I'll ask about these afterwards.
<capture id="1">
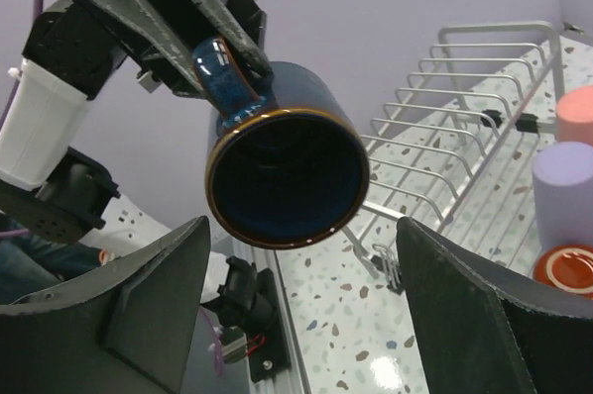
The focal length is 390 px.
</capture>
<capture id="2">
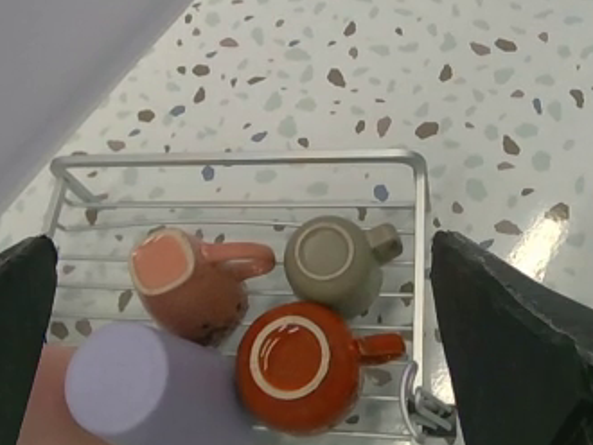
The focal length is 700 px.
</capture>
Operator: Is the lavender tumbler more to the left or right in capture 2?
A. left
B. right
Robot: A
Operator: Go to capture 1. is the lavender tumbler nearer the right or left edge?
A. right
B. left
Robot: A
